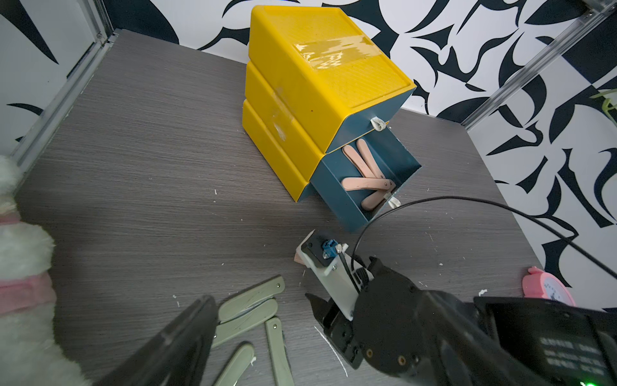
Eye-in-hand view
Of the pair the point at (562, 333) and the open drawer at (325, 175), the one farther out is the open drawer at (325, 175).
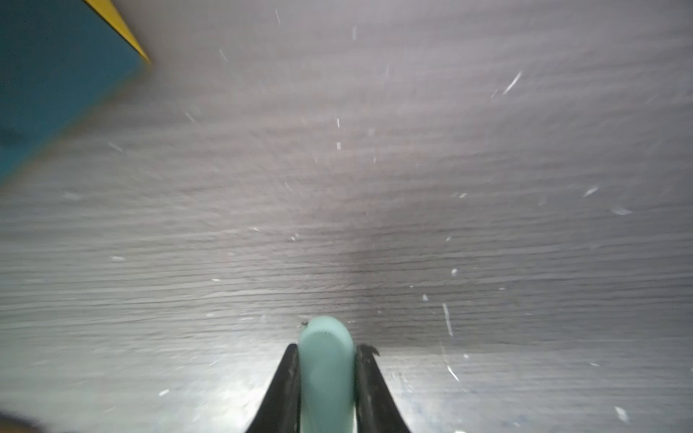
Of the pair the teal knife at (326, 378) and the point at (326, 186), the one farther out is the point at (326, 186).
